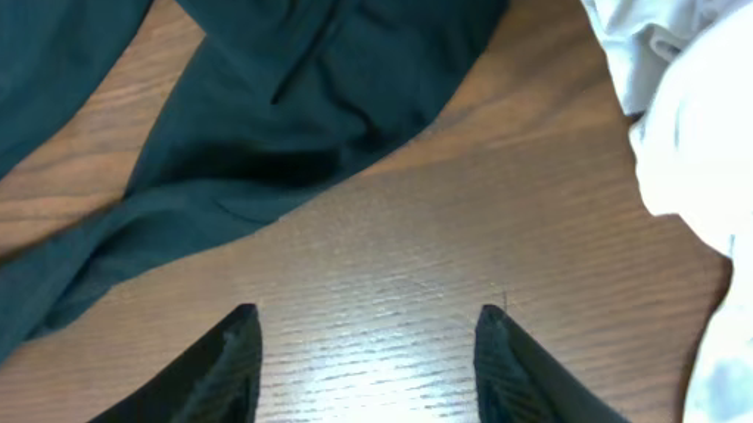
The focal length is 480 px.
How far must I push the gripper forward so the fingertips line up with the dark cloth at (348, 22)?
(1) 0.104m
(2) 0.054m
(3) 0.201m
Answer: 3
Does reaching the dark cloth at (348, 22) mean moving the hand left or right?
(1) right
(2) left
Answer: 2
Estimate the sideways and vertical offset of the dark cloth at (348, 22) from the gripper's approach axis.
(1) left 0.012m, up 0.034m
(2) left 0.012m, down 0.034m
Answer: 1
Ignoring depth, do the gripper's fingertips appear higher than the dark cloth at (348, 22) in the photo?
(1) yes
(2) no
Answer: 2
